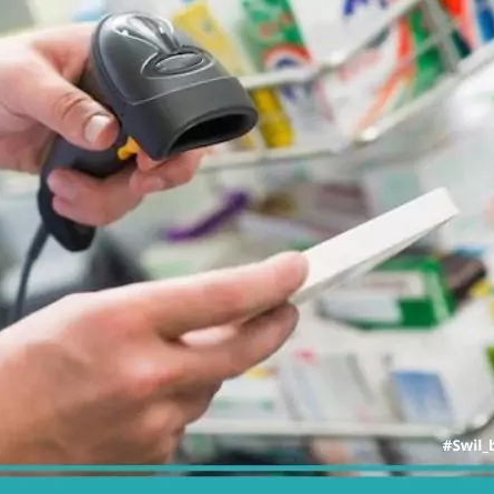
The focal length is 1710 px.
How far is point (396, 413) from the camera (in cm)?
131.2
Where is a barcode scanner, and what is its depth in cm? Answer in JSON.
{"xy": [144, 111], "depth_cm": 90.5}
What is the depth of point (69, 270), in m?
1.654
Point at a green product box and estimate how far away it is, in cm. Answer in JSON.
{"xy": [393, 296], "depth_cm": 133.7}
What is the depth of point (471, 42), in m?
1.311
